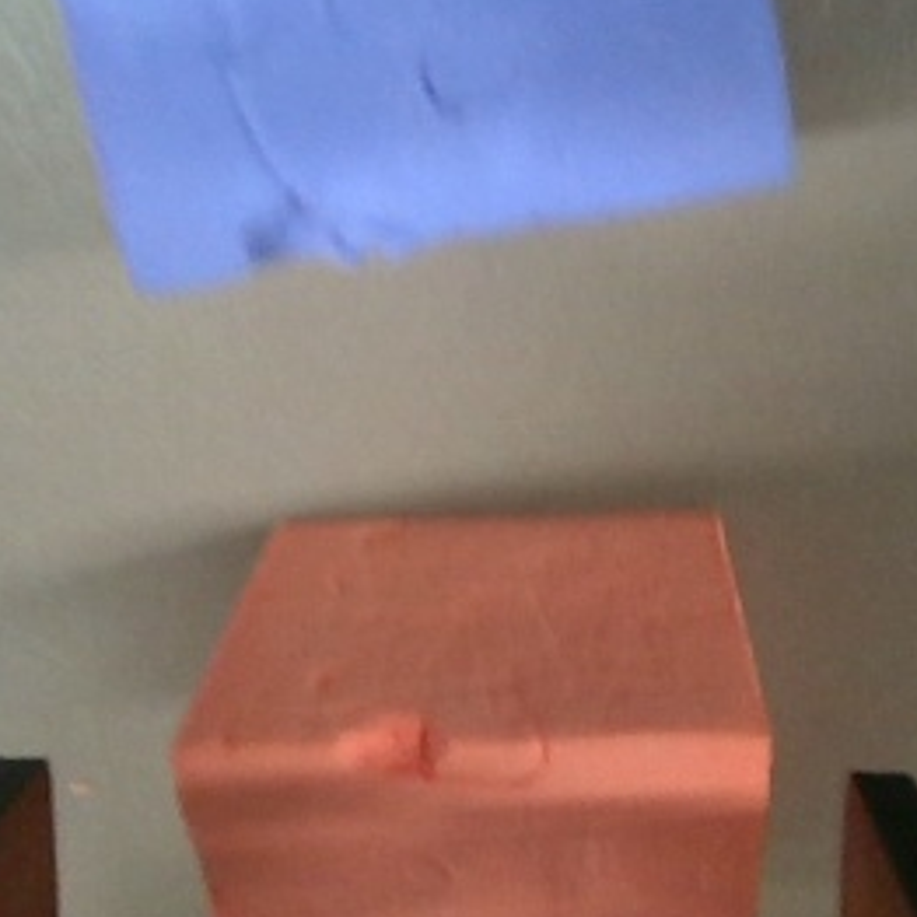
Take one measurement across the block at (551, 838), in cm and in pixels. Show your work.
True size ≈ 5.8 cm
Opposite edges: (194, 838), (764, 838)
Size in pixels = 764 - 194 = 570 px
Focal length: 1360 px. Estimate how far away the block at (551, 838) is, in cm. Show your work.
Depth = focal length * true size / size in pixels = 1360 * 5.8 / 570 = 13.8 cm
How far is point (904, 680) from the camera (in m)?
0.196
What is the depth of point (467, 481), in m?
0.190
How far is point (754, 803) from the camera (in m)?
0.136
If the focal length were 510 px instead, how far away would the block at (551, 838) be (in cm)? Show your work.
Depth = focal length * true size / size in pixels = 510 * 5.8 / 570 = 5.2 cm
